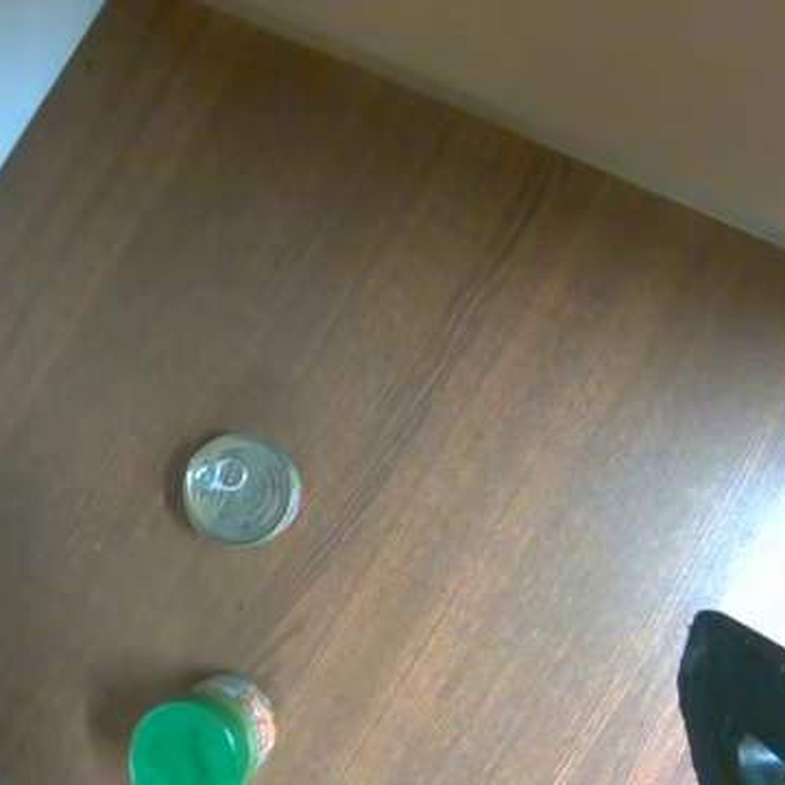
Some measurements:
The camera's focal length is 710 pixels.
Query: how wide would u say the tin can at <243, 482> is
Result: 3.1 inches
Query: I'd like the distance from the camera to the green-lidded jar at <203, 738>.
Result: 15.7 inches
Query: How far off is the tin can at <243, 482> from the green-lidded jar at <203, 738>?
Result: 6.1 inches
